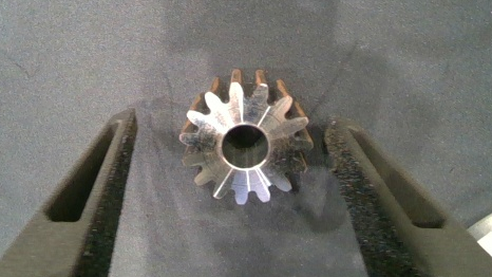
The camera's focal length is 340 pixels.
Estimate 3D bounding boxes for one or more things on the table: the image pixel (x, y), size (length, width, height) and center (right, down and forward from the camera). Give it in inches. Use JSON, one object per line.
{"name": "silver metal gear", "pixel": [237, 142], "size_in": [1.6, 1.6, 1.0], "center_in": [0.0, -0.1, 4.9]}

